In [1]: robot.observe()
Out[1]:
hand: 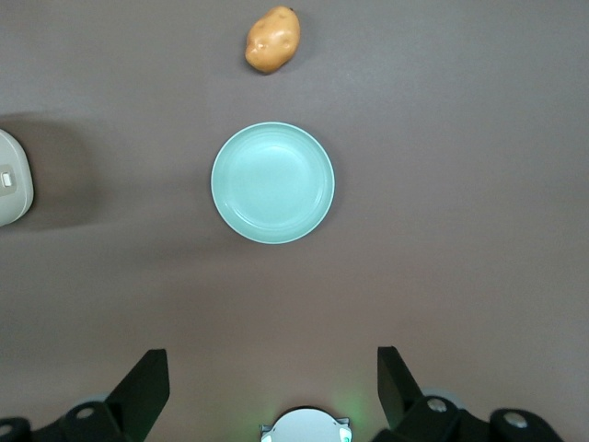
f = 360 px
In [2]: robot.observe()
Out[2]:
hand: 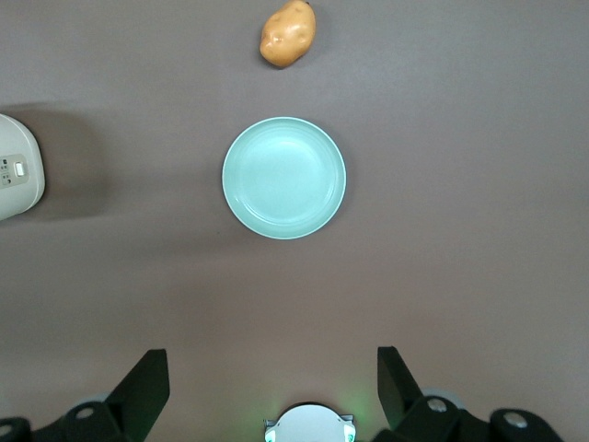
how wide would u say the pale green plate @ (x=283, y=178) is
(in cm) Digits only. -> 19.9
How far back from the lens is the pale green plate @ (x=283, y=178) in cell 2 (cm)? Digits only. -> 58.1
